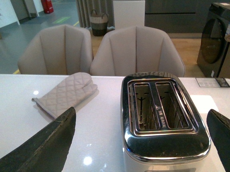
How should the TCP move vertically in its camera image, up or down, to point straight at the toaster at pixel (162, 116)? down
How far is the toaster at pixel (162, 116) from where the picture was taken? roughly 0.308 metres
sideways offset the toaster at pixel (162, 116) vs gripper right: 0.058 metres
